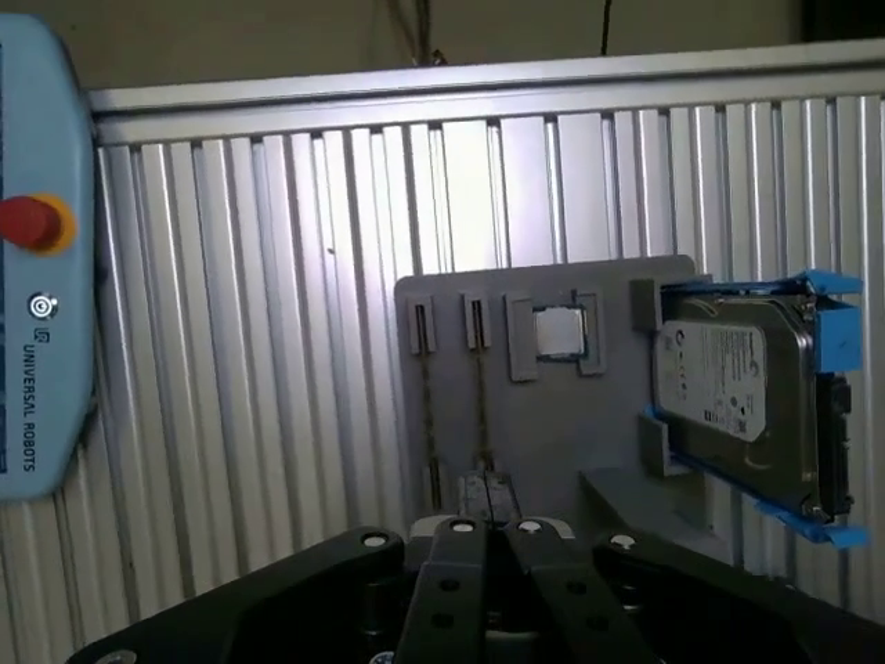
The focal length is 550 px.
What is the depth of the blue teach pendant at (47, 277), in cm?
33.5
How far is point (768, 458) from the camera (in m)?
0.260
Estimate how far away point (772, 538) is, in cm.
39.8
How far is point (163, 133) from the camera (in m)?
0.357
